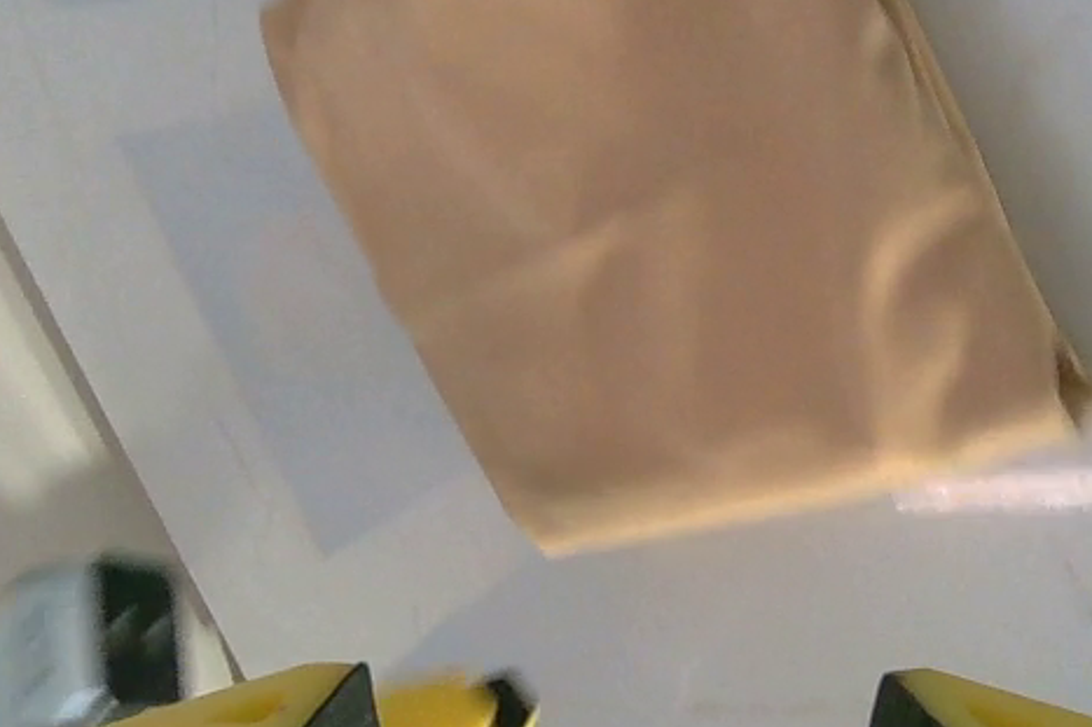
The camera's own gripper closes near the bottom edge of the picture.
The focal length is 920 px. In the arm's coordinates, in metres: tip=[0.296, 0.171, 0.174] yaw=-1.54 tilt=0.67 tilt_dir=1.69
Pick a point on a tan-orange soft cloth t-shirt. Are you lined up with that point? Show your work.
Tan-orange soft cloth t-shirt: pixel (618, 94)
Where the gripper would land if lowered vertically: (1076, 251)
Gap right in the picture ≈ -0.105 m
Gap up in the picture ≈ 0.024 m
Picture right, in the arm's axes = (cos(yaw), sin(yaw)) = (cos(-1.54), sin(-1.54)) = (0.031, -1.000)
Picture up, in the arm's axes = (-sin(yaw), cos(yaw)) = (1.000, 0.031)
Move = gap right × picture right + gap up × picture up = -0.105 × (0.031, -1.000) + 0.024 × (1.000, 0.031) = (0.021, 0.106) m
Target = tip + move = (0.296, 0.171) + (0.021, 0.106) = (0.317, 0.277) m
Length of the move = √(0.021² + 0.106²) = 0.108 m
Lined up (within 0.02 m)? 0.108 ≥ 0.02, so no
